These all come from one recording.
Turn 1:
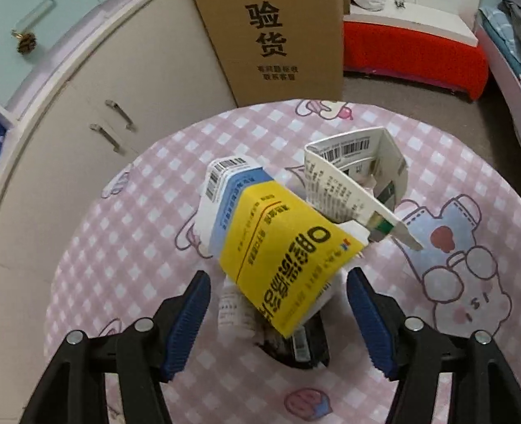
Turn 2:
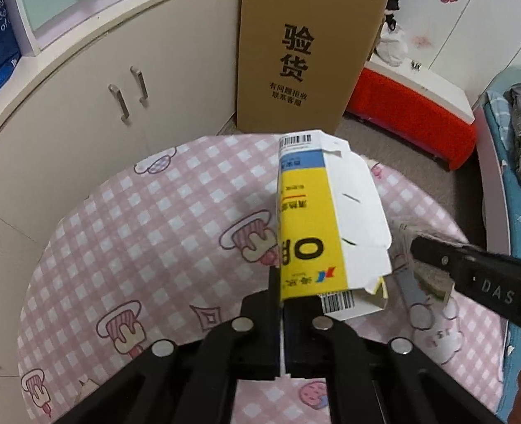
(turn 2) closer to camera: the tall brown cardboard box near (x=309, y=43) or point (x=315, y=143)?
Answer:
point (x=315, y=143)
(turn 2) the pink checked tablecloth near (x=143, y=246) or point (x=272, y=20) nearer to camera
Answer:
the pink checked tablecloth near (x=143, y=246)
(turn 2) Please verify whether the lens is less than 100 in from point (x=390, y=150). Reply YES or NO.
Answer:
YES
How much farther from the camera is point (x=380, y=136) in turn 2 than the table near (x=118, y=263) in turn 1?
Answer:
41.3 in
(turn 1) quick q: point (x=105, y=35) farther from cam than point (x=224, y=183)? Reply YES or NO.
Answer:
YES
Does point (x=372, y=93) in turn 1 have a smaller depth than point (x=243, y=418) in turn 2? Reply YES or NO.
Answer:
NO
